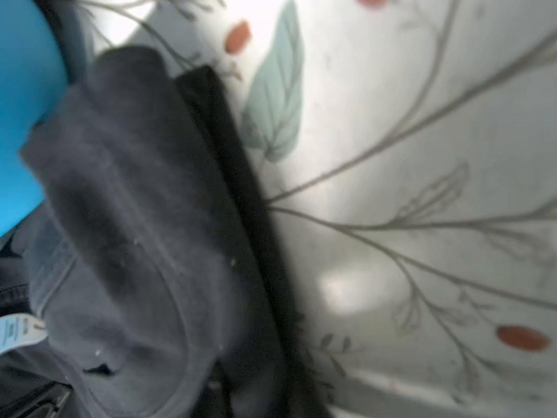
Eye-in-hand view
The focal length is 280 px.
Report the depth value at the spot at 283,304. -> Roughly 3in.
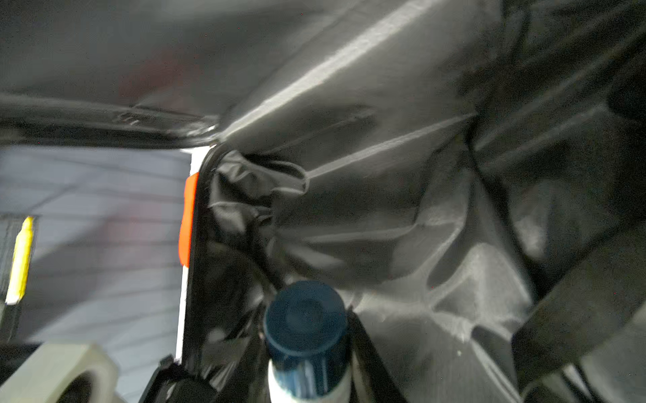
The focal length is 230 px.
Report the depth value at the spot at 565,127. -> Roughly 5in.
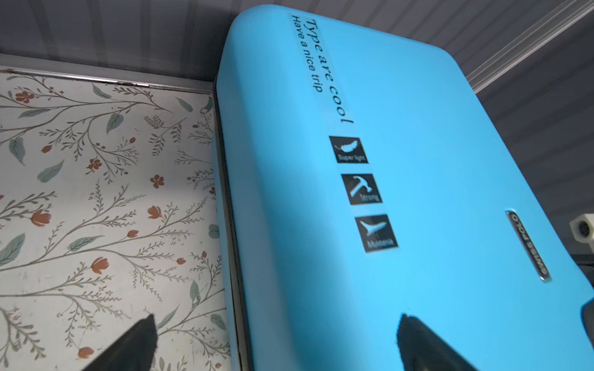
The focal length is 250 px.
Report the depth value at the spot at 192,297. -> Roughly 11in.
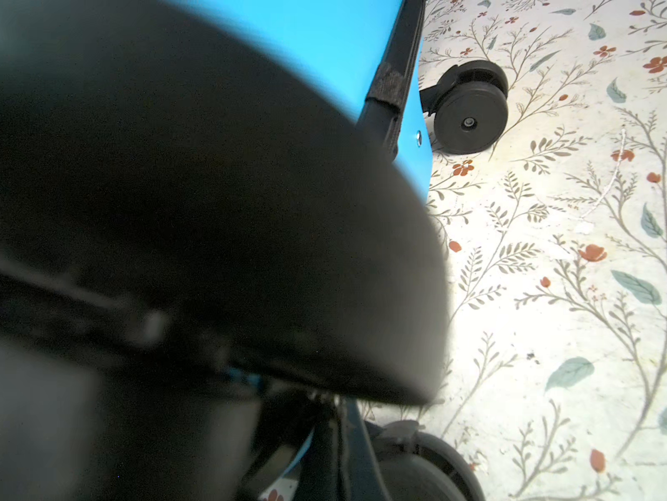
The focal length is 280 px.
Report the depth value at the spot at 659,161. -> Roughly 7in.
